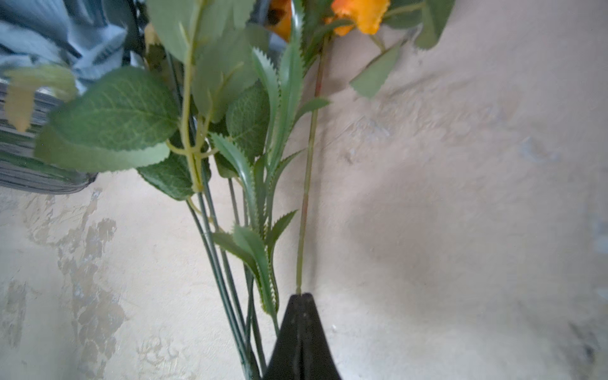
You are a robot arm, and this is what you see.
how far forward along the gripper's axis is the thin green stem @ <311, 135> relative to the finger tips
No need to be exact. Tell me briefly.
The thin green stem @ <311, 135>: 8 cm.
Within 2.5 cm, is the end effector aimed at the thin green stem @ <311, 135>?
no
